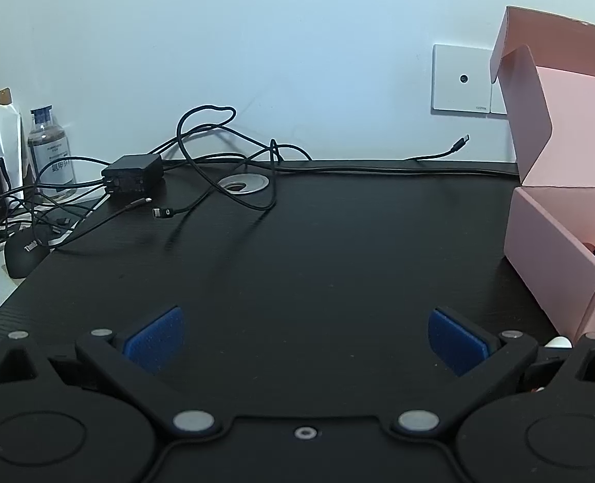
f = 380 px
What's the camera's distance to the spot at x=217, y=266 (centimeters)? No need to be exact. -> Around 29 cm.
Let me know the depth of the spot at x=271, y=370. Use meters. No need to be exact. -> 0.20 m.
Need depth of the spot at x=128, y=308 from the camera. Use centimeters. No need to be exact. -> Maybe 24 cm.
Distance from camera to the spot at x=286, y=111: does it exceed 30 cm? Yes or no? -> Yes
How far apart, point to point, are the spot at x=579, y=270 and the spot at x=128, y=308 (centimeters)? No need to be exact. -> ~28 cm
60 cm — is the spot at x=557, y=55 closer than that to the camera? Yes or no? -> Yes
